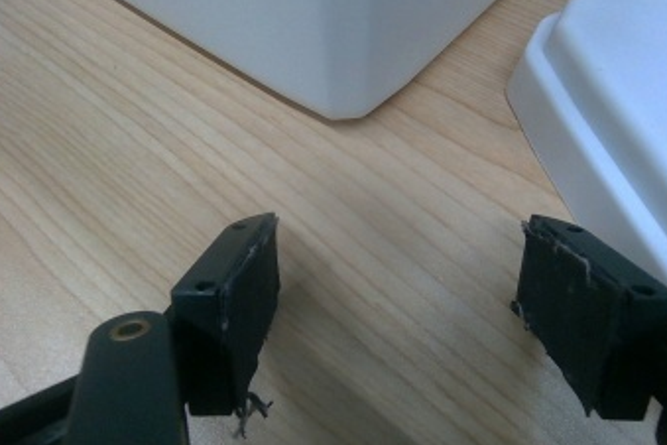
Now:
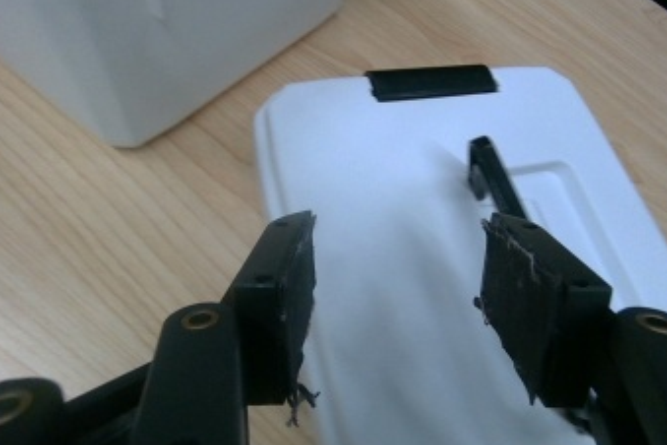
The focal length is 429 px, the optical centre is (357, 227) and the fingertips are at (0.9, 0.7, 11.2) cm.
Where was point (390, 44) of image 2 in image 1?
out of view
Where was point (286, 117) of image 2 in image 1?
[594, 30]
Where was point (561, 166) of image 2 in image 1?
out of view
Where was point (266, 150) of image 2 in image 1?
[561, 85]
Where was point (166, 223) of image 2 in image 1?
[420, 217]
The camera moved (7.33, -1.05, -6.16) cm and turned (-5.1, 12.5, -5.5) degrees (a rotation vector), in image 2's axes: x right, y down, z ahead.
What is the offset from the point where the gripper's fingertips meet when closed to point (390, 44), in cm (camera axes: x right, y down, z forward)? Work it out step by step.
Same point in image 1: out of view, so can't triangulate
Estimated depth ~ 25.5 cm
Right of the camera = (x - centre x) * depth / focal length = (390 - 357) * 25.5 / 429 = 2.0 cm
Down from the camera = (y - centre y) * depth / focal length = (44 - 227) * 25.5 / 429 = -10.9 cm
Offset = (right, down, depth) - fingertips = (2.0, -10.9, 25.5) - (0.9, 0.7, 11.2) = (1.1, -11.6, 14.3) cm
Is that point where the fingertips would close? no
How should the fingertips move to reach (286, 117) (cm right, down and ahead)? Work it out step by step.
Same point in image 1: (594, 30)
Lens distortion: small
Without the rotation = (594, 30) rotated by (5.1, -12.5, 5.5) degrees = (508, 22)
Disparity in x = 508 - 286 = 222 px
Pixels from centre = 508 - 357 = 151 px
Depth = (focal length * move right - pixels from centre * move ahead) / disparity = (429 * 7.33 - 151 * (-6.16)) / 222 = (3144.57 - (-930.16)) / 222 = 4074.73 / 222 = 18.4 cm
Right of the camera = (x - centre x) * depth / focal length = (286 - 357) * 18.4 / 429 = -3.0 cm
Down from the camera = (y - centre y) * depth / focal length = (117 - 227) * 18.4 / 429 = -4.7 cm
Offset = (right, down, depth) - fingertips = (-3.0, -4.7, 18.4) - (0.9, 0.7, 11.2) = (-3.9, -5.4, 7.2) cm
Is that point where the fingertips would close? no
